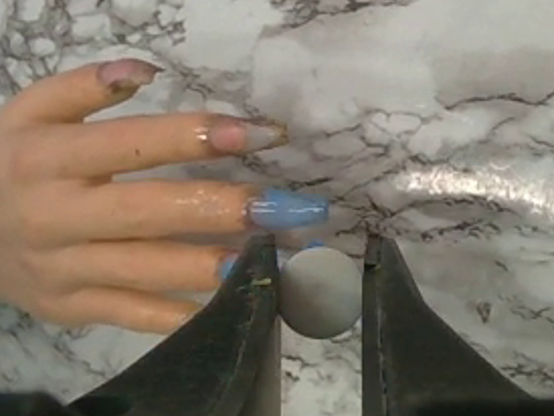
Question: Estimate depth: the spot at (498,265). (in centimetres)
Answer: Approximately 25.4 centimetres.

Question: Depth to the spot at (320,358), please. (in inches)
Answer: Looks like 11.7 inches.

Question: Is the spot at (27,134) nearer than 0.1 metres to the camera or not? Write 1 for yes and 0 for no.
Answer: 0

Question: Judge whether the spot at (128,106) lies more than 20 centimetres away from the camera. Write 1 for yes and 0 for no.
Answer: 1

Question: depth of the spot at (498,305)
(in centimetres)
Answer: Somewhere near 25.3 centimetres.

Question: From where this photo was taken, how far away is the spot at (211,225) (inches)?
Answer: Its depth is about 8.9 inches.

